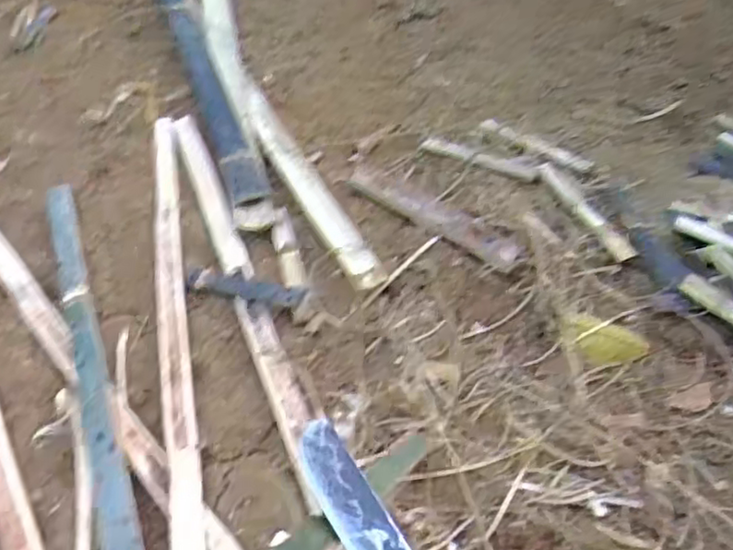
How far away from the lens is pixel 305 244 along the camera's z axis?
0.98 meters

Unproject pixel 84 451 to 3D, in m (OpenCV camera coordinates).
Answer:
(-0.302, 0.189, 0.705)

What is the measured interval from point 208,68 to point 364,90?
0.992ft

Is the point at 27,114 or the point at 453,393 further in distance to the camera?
the point at 27,114

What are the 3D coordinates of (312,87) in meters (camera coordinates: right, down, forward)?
(-0.105, -0.363, 1.263)

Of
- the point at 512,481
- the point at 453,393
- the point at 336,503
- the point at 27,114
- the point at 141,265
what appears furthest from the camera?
the point at 27,114

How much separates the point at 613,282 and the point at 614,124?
40.1cm

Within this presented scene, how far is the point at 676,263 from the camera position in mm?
865

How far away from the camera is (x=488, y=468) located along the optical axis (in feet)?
2.31

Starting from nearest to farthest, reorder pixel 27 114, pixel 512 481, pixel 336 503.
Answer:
1. pixel 336 503
2. pixel 512 481
3. pixel 27 114

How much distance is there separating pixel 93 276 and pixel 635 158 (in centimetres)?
83.5

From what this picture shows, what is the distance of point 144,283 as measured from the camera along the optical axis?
2.896 ft

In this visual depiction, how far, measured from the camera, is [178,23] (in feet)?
4.67

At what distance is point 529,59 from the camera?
4.258 ft

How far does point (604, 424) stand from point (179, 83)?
39.66 inches

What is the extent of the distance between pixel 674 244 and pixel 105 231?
0.80 meters

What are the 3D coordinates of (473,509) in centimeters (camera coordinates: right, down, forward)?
(10.9, 23.8, 65.9)

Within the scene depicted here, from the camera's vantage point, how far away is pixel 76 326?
2.619 ft

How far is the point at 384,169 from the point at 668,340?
1.644 feet

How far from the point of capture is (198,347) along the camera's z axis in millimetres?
825

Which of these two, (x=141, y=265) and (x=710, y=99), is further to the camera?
(x=710, y=99)

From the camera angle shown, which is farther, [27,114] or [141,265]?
[27,114]

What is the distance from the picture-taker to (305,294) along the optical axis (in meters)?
0.85
